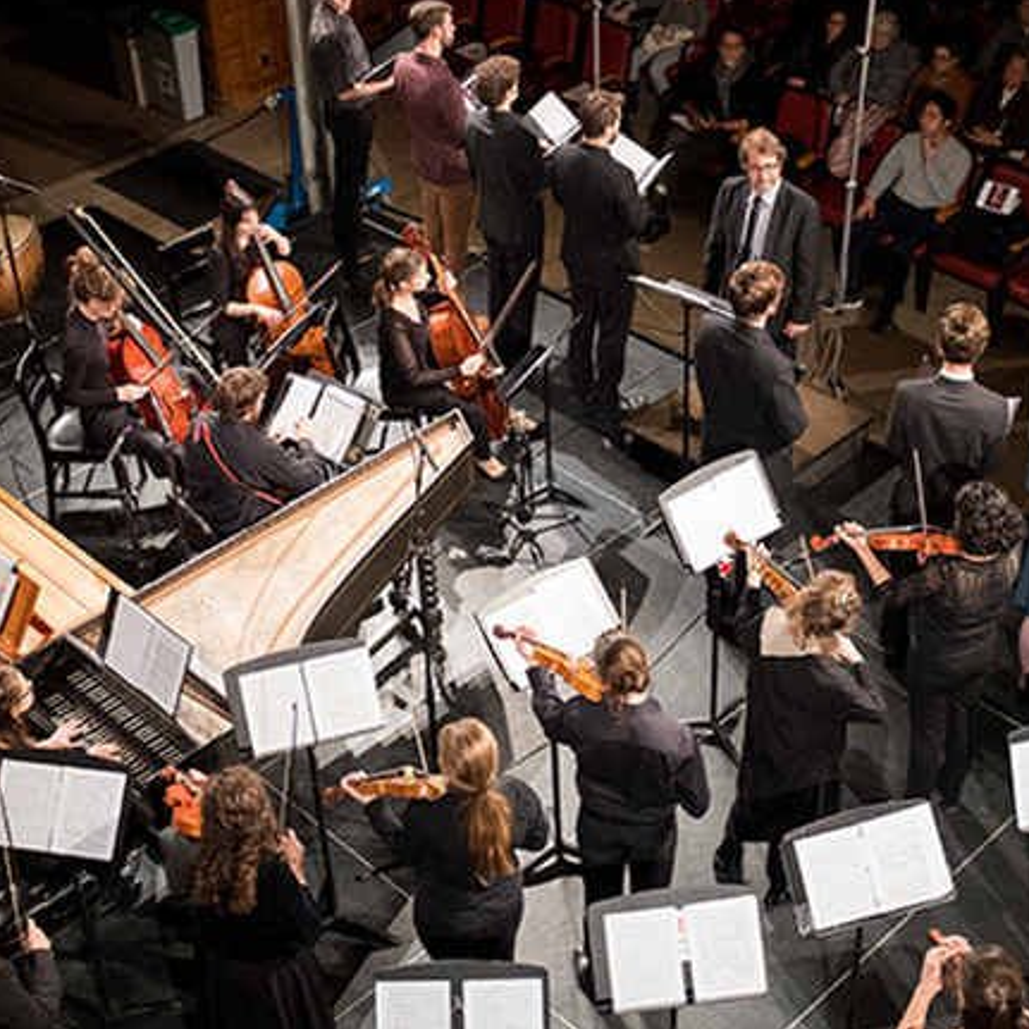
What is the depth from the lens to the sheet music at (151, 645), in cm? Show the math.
Edge pixels: (114, 590), (175, 715)
Physical span across the line of sight ≈ 42.1 cm
Apparent span = √((175 - 114)² + (715 - 590)²) = 139 px
Focal length ≈ 1570 px
Distance = focal length · physical span / apparent span = 1570 · 42.1 / 139 = 475.5 cm
